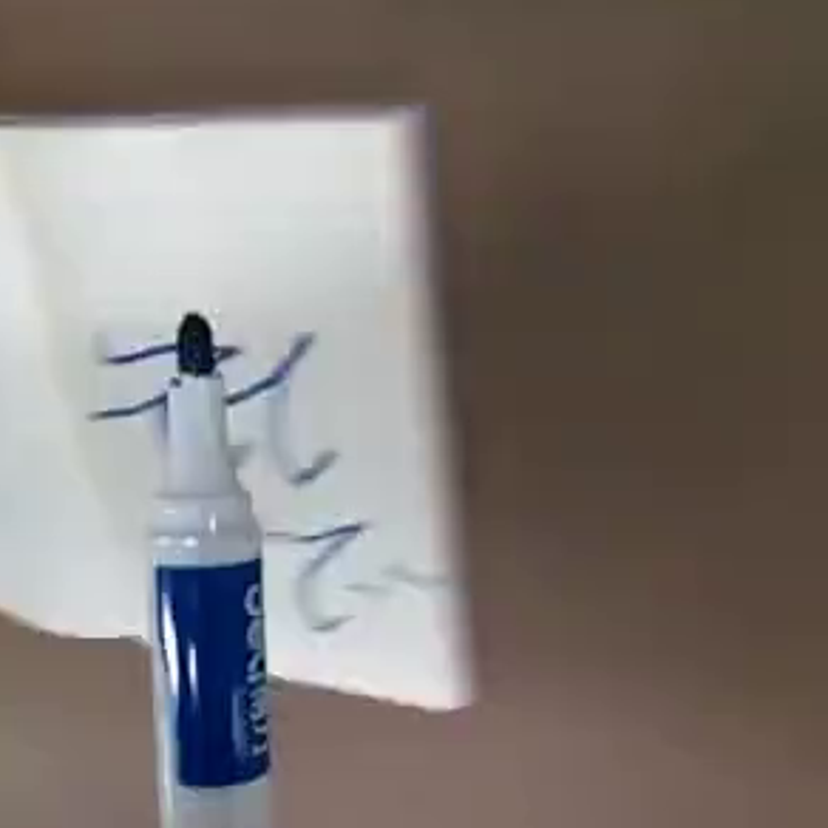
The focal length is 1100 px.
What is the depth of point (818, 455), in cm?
28.3
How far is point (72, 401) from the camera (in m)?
0.40
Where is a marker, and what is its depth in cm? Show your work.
Location: (205, 528)
Edges: (160, 779), (268, 774)
Apparent size = sqrt((268 - 160)**2 + (779 - 774)**2) = 108 px
Physical size ~ 1.3 cm
Distance from the camera = focal length * physical size / apparent size = 1100 * 1.3 / 108 = 13.2 cm
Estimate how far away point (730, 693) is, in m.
0.34
